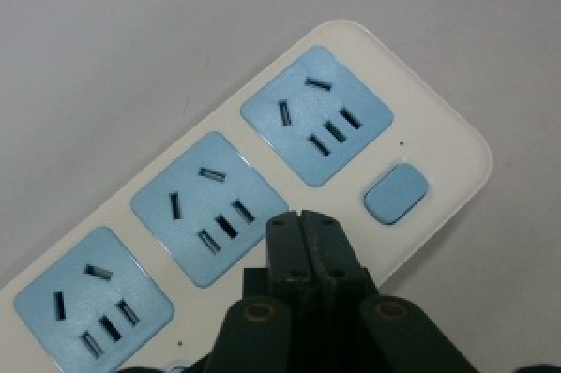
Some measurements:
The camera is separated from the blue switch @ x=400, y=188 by 11.7 cm.
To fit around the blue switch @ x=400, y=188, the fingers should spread 1.1 cm.
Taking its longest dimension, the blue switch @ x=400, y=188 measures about 1.9 cm.
